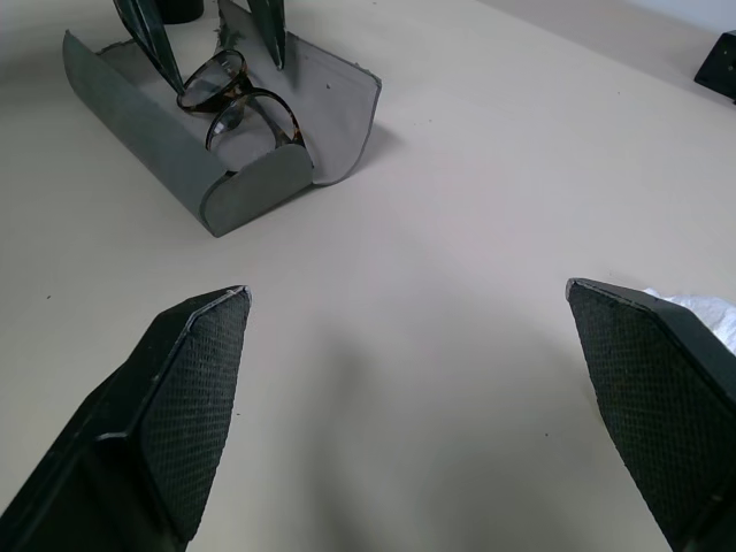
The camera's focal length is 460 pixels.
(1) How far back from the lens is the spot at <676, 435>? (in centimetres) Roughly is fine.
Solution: 7
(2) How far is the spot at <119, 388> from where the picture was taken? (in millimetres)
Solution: 60
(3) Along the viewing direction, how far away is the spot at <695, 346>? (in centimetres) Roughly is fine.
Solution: 7
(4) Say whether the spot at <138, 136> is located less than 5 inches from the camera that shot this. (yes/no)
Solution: No.
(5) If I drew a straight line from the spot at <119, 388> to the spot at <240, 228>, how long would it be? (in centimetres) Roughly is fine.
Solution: 16
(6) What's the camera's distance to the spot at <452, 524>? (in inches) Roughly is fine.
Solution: 5
